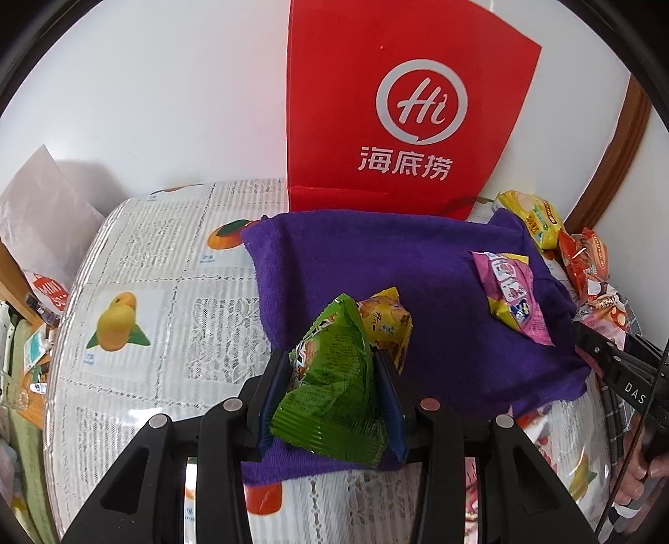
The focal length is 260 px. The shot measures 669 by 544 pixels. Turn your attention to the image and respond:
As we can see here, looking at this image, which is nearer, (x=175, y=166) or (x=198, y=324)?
(x=198, y=324)

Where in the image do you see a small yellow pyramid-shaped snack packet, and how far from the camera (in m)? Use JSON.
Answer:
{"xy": [387, 324], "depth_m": 0.150}

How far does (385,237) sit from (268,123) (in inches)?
8.22

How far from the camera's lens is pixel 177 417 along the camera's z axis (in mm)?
156

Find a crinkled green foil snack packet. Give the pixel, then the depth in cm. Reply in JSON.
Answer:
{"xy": [335, 389], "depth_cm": 8.4}

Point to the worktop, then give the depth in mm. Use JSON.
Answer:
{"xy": [167, 260], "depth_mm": 238}

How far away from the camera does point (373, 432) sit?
0.088 meters

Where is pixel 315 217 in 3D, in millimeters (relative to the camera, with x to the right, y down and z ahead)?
(-15, -70, 238)

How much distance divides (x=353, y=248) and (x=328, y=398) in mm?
187

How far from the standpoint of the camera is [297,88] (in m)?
0.153

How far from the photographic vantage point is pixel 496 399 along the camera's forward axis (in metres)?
0.182

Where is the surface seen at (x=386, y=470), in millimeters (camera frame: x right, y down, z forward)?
(41, 130, 150)

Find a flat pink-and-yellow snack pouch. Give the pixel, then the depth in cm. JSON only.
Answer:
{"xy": [512, 293], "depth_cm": 19.9}

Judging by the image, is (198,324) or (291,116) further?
(198,324)

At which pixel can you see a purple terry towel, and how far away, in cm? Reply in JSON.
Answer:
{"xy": [418, 260], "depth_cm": 26.1}

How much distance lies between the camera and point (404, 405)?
0.074 meters

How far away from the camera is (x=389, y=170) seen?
0.223 metres

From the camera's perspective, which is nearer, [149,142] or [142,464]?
[142,464]

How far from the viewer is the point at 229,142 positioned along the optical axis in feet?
0.926

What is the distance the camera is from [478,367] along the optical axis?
0.201 meters

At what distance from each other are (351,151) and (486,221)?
260mm

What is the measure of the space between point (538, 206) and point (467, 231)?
0.636 ft
